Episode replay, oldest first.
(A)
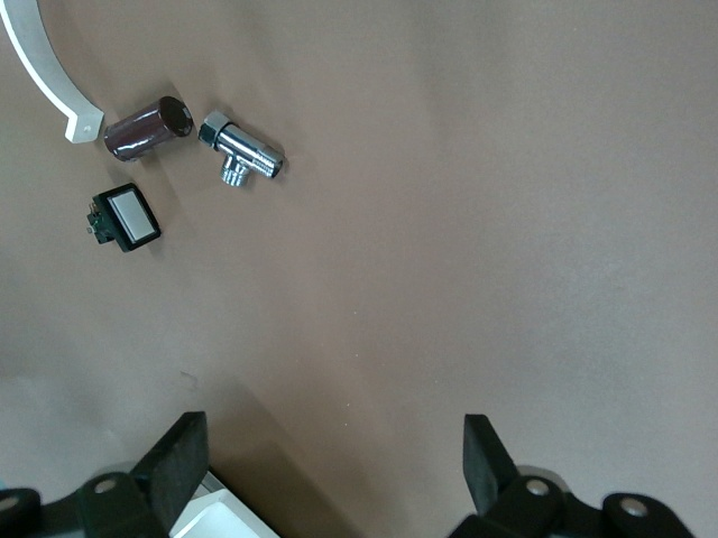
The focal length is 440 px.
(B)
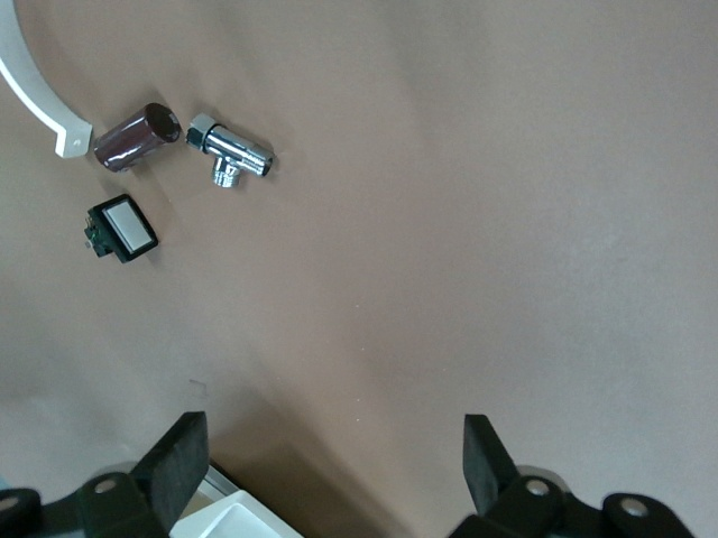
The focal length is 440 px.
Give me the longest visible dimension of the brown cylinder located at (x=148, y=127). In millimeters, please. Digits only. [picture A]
67
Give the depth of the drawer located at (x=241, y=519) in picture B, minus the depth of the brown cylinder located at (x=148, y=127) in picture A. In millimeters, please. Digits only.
62
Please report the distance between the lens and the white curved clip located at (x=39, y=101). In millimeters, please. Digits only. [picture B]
323
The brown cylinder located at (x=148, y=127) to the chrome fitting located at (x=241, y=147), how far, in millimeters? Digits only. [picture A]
68
